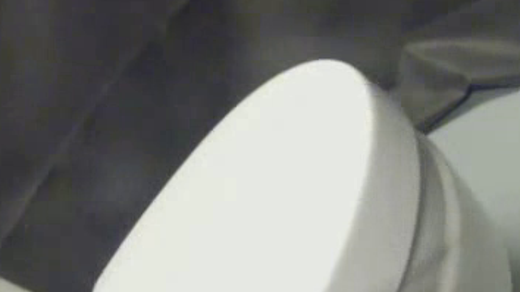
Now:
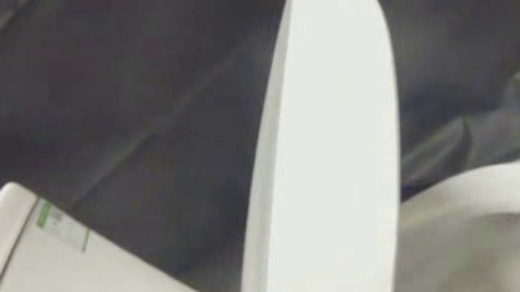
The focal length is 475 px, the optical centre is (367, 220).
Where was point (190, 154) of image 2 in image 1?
[93, 183]
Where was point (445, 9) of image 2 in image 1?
out of view
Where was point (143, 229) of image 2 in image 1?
[70, 263]
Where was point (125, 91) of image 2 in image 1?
[20, 131]
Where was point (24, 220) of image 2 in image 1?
out of view
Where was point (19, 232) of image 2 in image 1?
out of view
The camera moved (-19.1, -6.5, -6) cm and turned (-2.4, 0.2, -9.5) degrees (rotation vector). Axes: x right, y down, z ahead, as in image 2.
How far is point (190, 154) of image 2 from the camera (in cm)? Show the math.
Same point in image 1: (93, 183)
Lens distortion: too large to triangulate
Depth by eye ≈ 94.7 cm
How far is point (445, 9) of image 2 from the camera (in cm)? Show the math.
Same point in image 1: out of view, so can't triangulate
Depth by eye ≈ 85.5 cm
